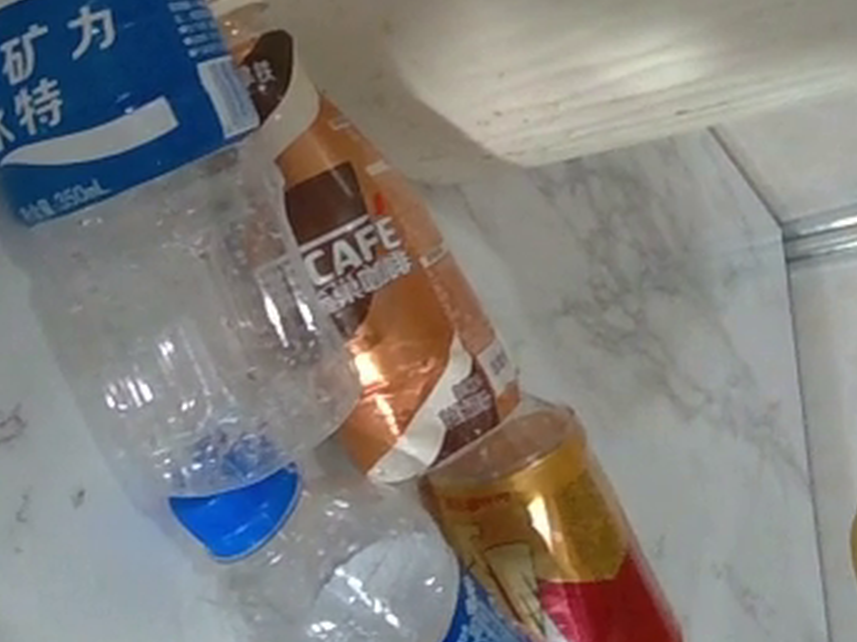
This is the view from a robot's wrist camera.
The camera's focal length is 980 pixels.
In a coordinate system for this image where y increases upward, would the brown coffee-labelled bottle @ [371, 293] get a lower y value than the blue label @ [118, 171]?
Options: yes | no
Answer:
yes
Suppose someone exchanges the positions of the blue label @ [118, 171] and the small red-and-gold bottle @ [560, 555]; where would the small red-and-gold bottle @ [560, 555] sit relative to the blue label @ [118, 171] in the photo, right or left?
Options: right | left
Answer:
left
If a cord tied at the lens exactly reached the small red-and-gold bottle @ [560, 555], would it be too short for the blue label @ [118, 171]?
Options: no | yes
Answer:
no
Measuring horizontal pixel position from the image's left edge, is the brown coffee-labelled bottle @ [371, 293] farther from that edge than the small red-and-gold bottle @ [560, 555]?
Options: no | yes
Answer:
no
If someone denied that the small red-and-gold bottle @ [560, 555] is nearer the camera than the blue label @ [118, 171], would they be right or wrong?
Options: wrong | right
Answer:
right
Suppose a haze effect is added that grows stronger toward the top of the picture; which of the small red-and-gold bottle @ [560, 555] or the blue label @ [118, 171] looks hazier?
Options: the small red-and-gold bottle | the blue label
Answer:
the blue label
